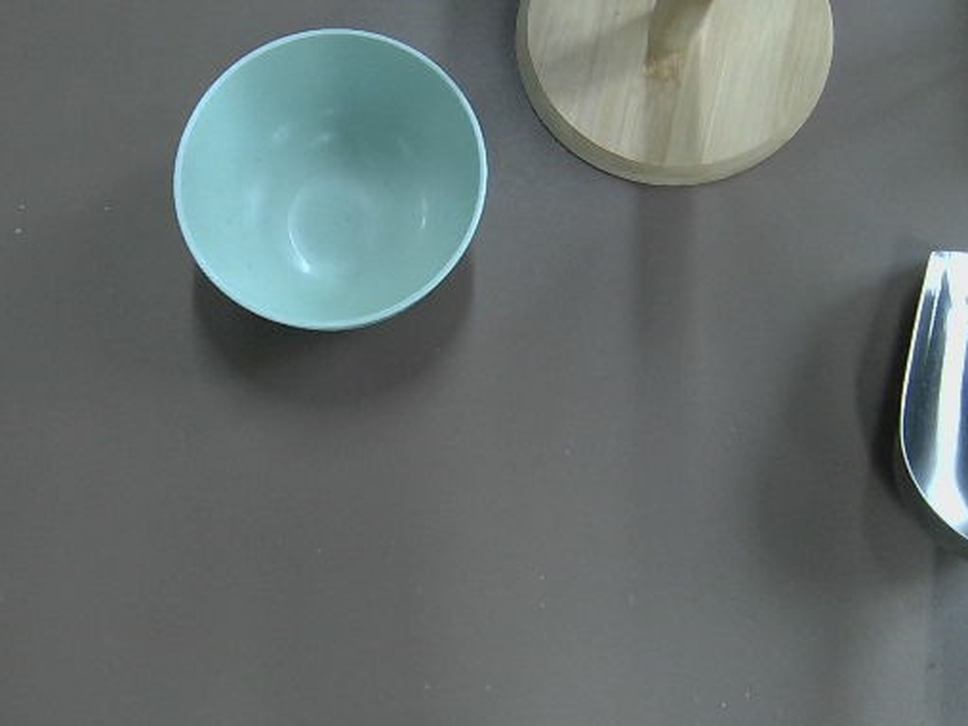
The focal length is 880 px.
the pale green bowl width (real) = 13.3 cm
